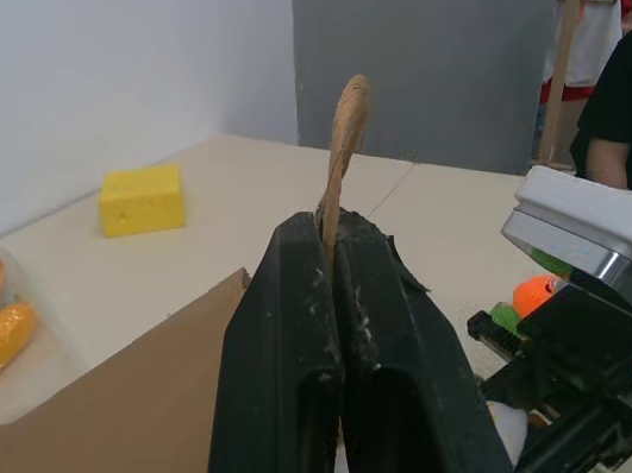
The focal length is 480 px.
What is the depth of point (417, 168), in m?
0.765
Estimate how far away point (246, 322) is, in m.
0.066
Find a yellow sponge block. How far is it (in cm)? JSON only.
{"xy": [139, 200], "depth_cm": 60.8}
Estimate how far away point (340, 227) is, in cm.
8.2
